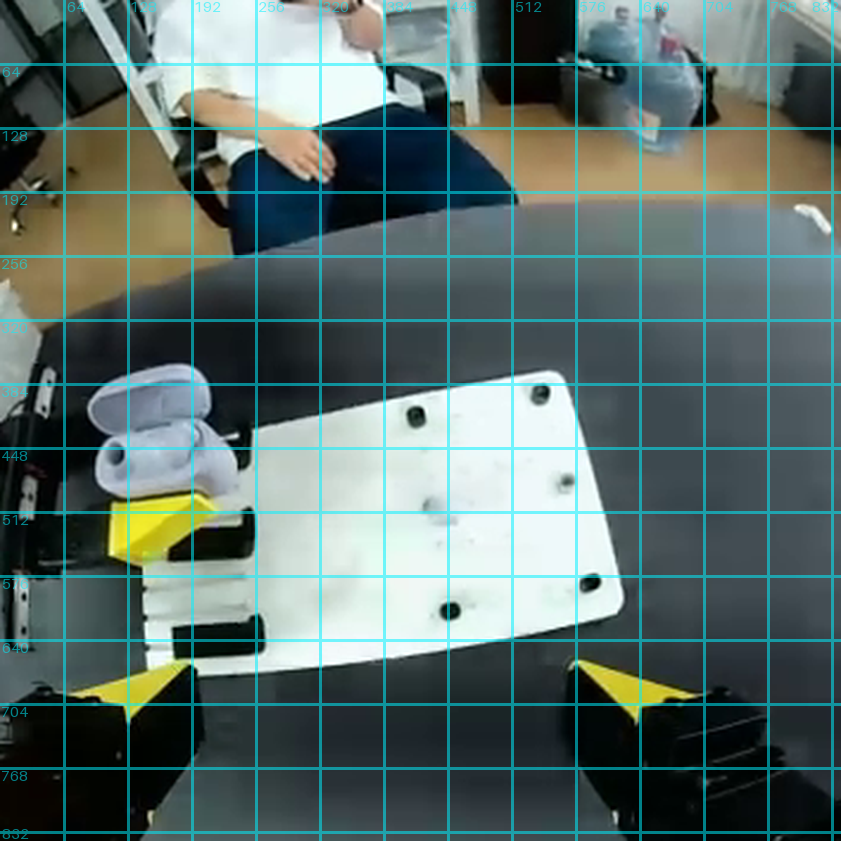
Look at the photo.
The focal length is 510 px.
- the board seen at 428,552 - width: 8.6 inches
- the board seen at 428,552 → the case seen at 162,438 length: 6.7 inches
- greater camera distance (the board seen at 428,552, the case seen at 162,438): the board
